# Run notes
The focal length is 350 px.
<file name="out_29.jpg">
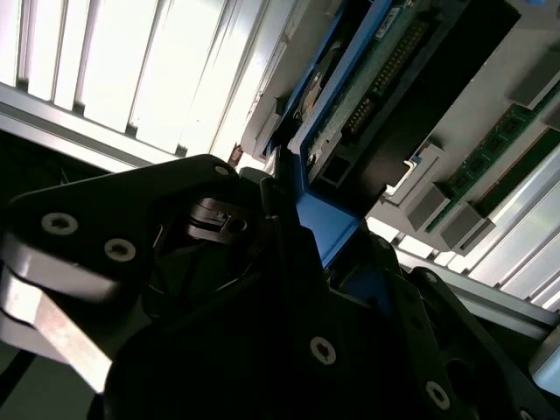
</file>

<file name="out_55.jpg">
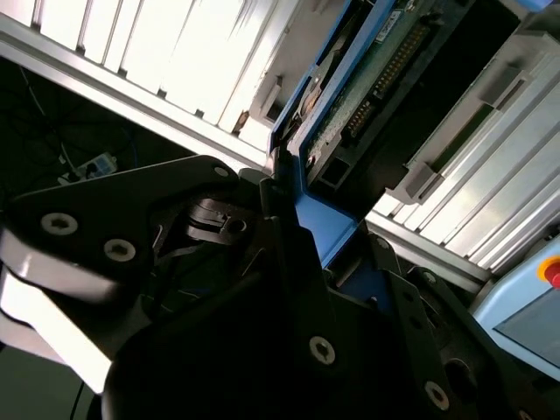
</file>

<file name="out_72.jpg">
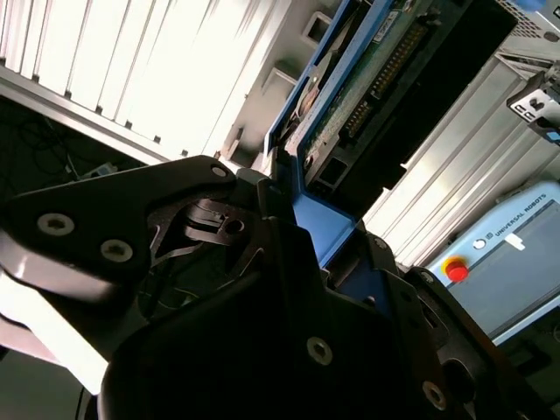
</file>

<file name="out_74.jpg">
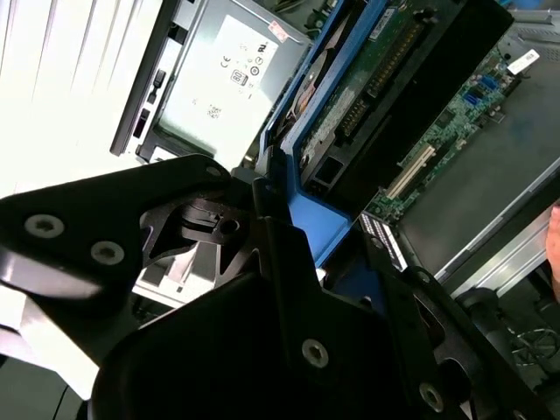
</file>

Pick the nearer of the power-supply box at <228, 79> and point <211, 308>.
point <211, 308>
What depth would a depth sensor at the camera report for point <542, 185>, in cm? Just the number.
30.2
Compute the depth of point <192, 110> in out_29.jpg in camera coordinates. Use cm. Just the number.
25.4
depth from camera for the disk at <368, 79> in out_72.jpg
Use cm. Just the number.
11.8
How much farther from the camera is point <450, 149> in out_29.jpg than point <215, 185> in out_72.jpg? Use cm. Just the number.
15.3
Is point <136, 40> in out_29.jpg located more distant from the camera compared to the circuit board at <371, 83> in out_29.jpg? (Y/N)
Y
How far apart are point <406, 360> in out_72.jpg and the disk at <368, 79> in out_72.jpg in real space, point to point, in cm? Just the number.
8.9
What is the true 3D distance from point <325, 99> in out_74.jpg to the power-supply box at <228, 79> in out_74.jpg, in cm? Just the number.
14.9
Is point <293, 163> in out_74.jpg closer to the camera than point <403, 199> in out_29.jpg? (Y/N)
Y
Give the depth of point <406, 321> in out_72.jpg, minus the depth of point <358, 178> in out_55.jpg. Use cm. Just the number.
-3.6
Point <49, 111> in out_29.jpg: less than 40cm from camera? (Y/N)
Y
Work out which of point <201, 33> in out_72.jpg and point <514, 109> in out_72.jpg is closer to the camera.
point <514, 109> in out_72.jpg
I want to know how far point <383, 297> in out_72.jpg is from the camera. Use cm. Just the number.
9.7
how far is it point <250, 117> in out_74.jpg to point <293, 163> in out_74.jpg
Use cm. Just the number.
15.6
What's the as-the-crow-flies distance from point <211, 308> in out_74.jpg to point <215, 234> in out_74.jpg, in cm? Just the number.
4.0
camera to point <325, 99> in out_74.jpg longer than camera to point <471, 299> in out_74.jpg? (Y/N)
N
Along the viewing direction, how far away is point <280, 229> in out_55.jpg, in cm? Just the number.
9.4
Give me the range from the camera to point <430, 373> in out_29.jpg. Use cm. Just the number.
7.2
